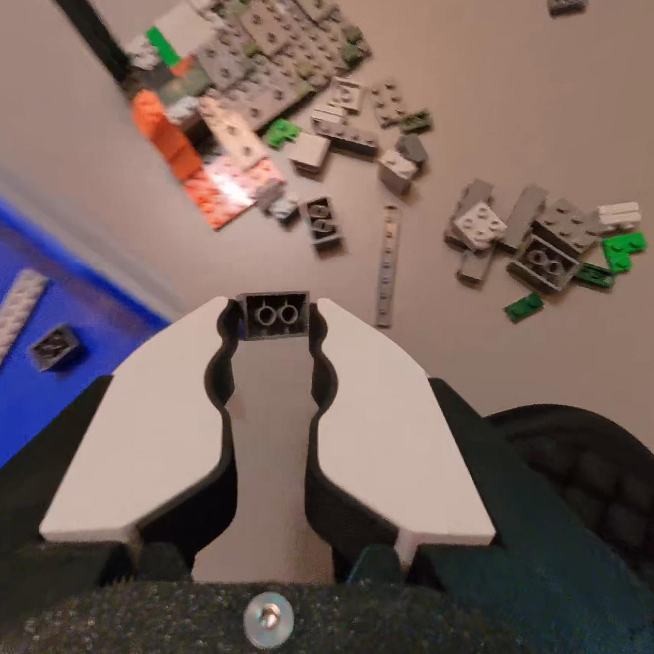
**Question:** How far away from the viewer does the small dark grey brick at (275, 316) sit?
**Answer:** 14.5 centimeters

**Question:** Estimate the distance from the camera to the long pale plate at (8, 320).
**Answer:** 22.4 centimeters

**Question:** the depth at point (464, 101)?
**Answer:** 23.2 centimeters

**Question:** Work out how far the long pale plate at (8, 320) is from point (568, 25).
**Answer:** 34.6 centimeters

**Question:** I need to know which is nearer the camera, point (62, 532) or point (568, 25).
**Answer:** Point (62, 532)

**Question:** Estimate the camera's range to point (517, 201).
**Answer:** 21.6 centimeters

